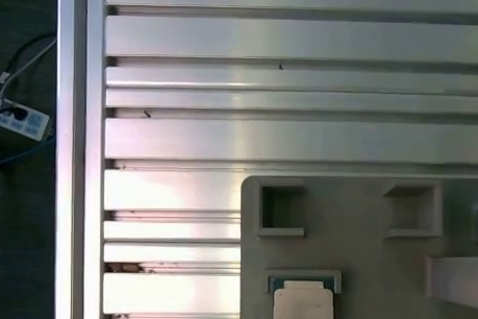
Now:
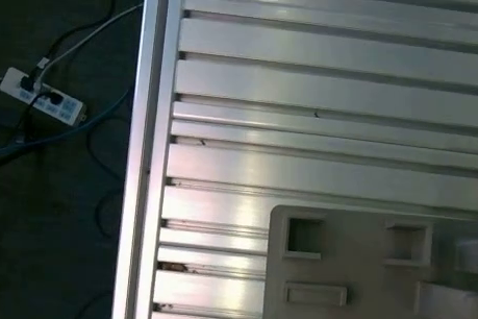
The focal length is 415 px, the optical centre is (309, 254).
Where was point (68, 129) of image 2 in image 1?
[35, 145]
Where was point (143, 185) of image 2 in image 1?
[78, 172]
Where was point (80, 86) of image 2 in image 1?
[44, 98]
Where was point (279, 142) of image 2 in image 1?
[242, 103]
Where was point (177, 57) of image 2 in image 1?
[105, 13]
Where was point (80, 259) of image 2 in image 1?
hidden
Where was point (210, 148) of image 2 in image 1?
[159, 119]
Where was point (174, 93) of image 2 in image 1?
[105, 56]
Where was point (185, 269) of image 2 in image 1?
[141, 269]
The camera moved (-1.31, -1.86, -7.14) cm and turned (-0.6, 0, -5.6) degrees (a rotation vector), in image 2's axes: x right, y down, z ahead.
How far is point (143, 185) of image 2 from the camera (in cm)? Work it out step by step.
Match in image 1: (78, 172)
Lens distortion: small
Corrected for the turn = (78, 172) rotated by (0.6, 0, 5.6) degrees = (87, 145)
Parallax in x = 87 - 143 = -56 px
Pixels from centre = 87 - 309 = -222 px
Depth = (focal length · move right - pixels from centre · move ahead) / parallax = (415 · (-1.31) - (-222) · (-7.14)) / (-56) = (-543.65 - 1585.08) / (-56) = -2128.73 / (-56) = 38.0 cm
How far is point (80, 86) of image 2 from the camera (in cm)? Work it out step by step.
Match in image 1: (44, 98)
Lens distortion: small
Corrected for the turn = (44, 98) rotated by (0.6, 0, 5.6) degrees = (60, 68)
Parallax in x = 60 - 80 = -20 px
Pixels from centre = 60 - 309 = -249 px
Depth = (focal length · move right - pixels from centre · move ahead) / parallax = (415 · (-1.31) - (-249) · (-7.14)) / (-20) = (-543.65 - 1777.86) / (-20) = -2321.51 / (-20) = 116.1 cm
